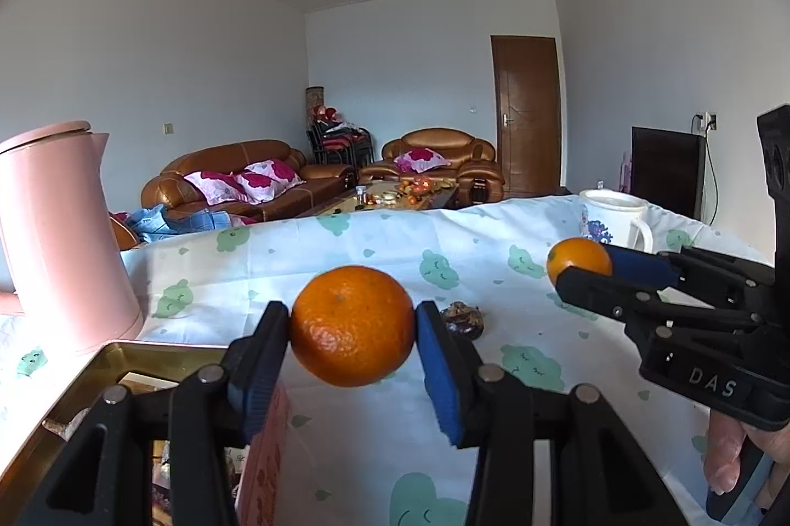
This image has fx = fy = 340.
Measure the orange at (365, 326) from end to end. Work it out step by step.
Actual size ≈ 4.3 cm
Endpoints: (290, 326), (414, 326)
Size in the image = 414 - 290 = 124 px
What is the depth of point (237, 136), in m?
3.361
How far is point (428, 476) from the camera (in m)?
0.147
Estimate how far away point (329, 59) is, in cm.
439.5
